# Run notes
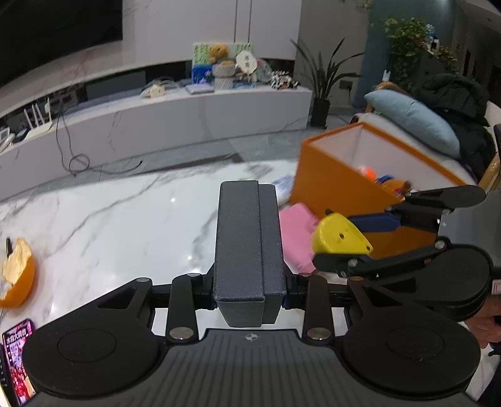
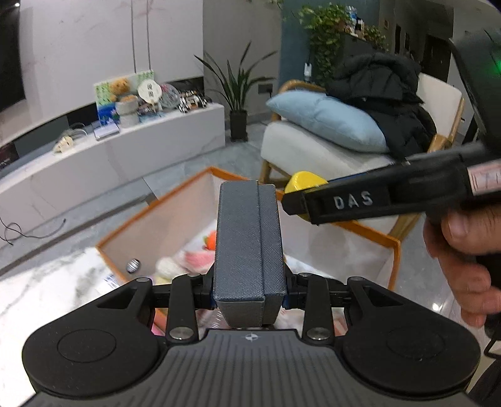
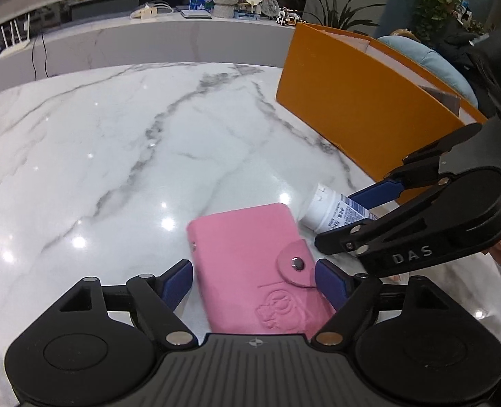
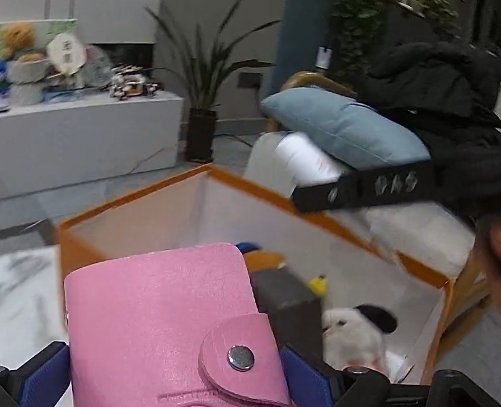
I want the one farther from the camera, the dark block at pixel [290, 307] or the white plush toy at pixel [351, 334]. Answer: the white plush toy
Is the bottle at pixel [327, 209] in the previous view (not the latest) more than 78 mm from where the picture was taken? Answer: yep
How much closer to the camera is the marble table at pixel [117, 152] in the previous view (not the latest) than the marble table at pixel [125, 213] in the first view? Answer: 120 mm
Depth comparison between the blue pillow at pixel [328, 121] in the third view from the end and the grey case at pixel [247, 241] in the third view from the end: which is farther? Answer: the blue pillow
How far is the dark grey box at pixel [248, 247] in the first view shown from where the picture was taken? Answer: approximately 103 mm
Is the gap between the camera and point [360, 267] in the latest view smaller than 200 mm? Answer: nope
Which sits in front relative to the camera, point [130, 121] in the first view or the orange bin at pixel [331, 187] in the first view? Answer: the orange bin at pixel [331, 187] in the first view
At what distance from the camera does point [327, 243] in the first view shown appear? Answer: approximately 180 mm
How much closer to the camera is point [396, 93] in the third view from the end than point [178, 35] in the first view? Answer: 482 mm
